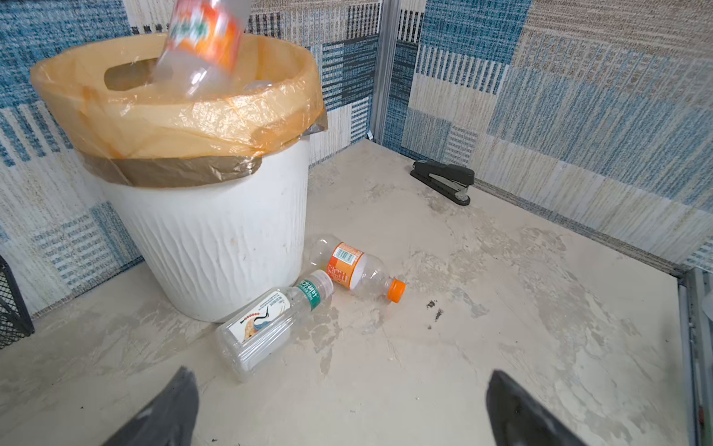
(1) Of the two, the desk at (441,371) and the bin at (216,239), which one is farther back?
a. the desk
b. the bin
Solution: a. the desk
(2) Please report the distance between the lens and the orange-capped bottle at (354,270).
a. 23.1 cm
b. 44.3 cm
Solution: b. 44.3 cm
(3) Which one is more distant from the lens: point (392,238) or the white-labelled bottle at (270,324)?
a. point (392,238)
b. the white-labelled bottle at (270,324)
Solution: a. point (392,238)
